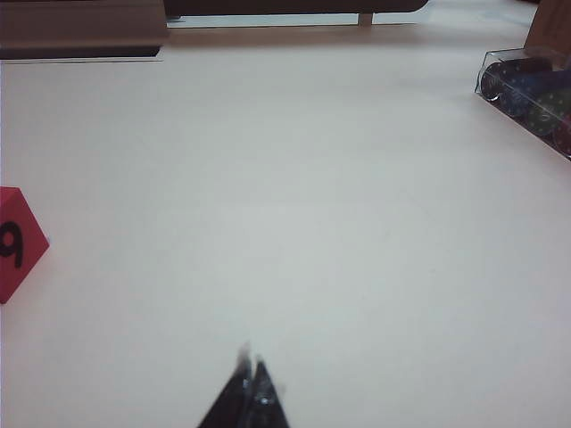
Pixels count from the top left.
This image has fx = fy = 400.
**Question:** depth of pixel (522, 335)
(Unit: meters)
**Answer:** approximately 0.232 m

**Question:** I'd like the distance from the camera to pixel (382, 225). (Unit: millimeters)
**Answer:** approximately 303 mm

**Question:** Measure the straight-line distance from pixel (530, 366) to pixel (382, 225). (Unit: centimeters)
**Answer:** approximately 12.7 cm

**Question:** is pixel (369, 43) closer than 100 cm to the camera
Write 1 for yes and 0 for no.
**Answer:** 1

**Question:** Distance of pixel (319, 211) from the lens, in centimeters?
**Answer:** approximately 31.5 cm

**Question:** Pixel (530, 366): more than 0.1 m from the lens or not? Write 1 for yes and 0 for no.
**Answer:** 1

